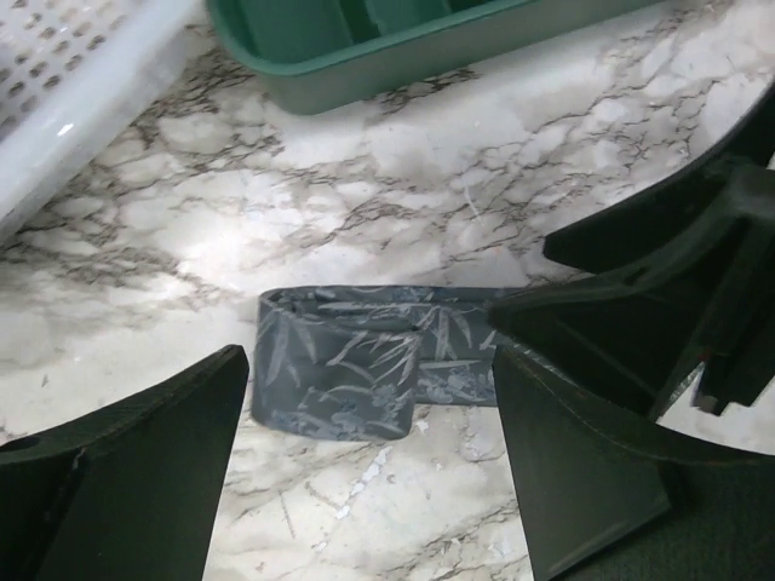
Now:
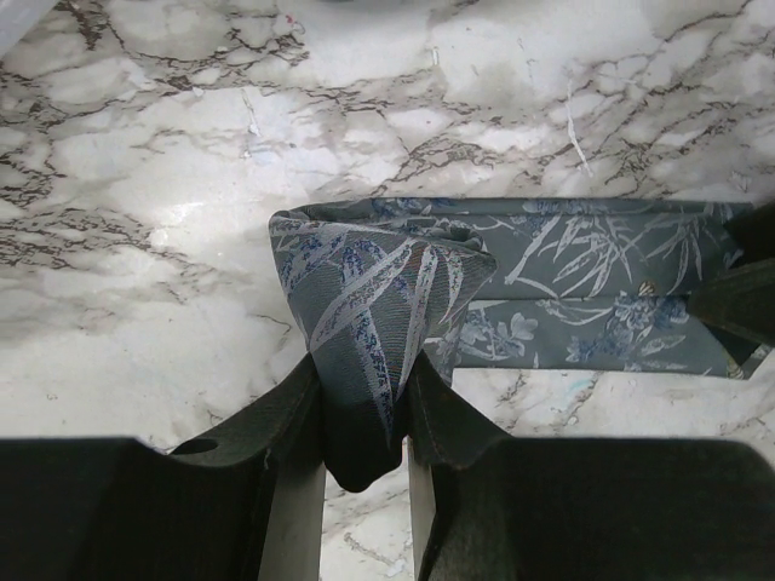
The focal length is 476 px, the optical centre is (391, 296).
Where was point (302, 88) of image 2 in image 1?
[279, 170]
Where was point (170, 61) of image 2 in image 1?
[195, 154]
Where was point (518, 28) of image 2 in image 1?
[426, 127]
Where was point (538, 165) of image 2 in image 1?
[443, 218]
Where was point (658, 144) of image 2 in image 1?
[532, 203]
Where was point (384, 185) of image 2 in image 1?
[334, 233]
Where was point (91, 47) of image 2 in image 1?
[147, 148]
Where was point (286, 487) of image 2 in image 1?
on the gripper
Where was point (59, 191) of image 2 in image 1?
[122, 237]
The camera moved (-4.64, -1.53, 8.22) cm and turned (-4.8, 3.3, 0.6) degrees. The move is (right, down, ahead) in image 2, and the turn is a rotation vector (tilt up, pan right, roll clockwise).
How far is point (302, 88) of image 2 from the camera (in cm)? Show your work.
Same point in image 1: (279, 170)
Lens distortion: small
Corrected for the turn = (279, 170) rotated by (4.8, -3.3, -0.6) degrees = (245, 125)
Shift in x = 245 − 302 = -57 px
Pixels from centre = 245 − 391 = -146 px
Depth = (focal length × move right − pixels from centre × move ahead) ÷ shift = (476 × (-4.64) − (-146) × 8.22) ÷ (-57) = (-2208.64 − (-1200.12)) ÷ (-57) = -1008.52 ÷ (-57) = 17.7 cm
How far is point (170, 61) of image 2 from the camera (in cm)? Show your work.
Same point in image 1: (195, 154)
Lens distortion: small
Corrected for the turn = (195, 154) rotated by (4.8, -3.3, -0.6) degrees = (154, 107)
Shift in y = 107 − 61 = 46 px
Pixels from centre = 107 − 296 = -189 px
Depth = (focal length × move down − pixels from centre × move ahead) ÷ shift = (476 × (-1.53) − (-189) × 8.22) ÷ 46 = (-728.28 − (-1553.58)) ÷ 46 = 825.3 ÷ 46 = 17.9 cm
